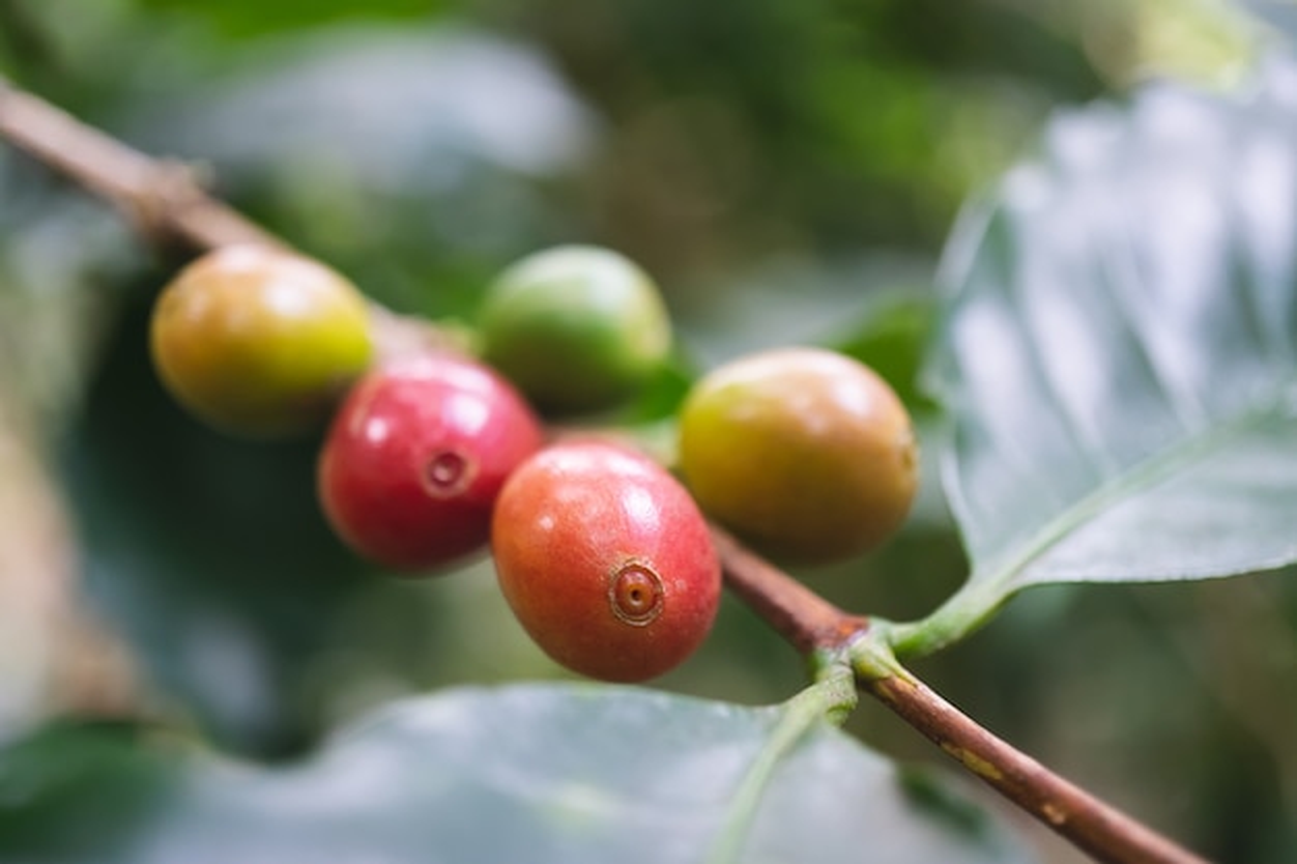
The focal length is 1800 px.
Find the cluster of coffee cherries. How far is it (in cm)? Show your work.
Location: (519, 477)
Opposite edges: (152, 340), (891, 527)
Size in pixels = sqrt((891 - 152)^2 + (527 - 340)^2) = 762 px
Actual size: about 4.9 cm
Distance = focal length * actual size / size in pixels = 1800 * 4.9 / 762 = 11.6 cm
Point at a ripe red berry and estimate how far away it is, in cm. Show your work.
Location: (606, 560)
Opposite edges: (531, 458), (680, 661)
Size in pixels = sqrt((680 - 531)^2 + (661 - 458)^2) = 252 px
Actual size: about 1.4 cm
Distance = focal length * actual size / size in pixels = 1800 * 1.4 / 252 = 10.0 cm
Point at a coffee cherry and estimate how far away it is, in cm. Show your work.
Location: (800, 454)
Opposite edges: (682, 409), (912, 496)
Size in pixels = sqrt((912 - 682)^2 + (496 - 409)^2) = 246 px
Actual size: about 1.6 cm
Distance = focal length * actual size / size in pixels = 1800 * 1.6 / 246 = 11.7 cm
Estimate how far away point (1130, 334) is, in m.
0.13
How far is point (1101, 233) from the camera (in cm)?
13.5
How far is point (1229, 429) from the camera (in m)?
0.12
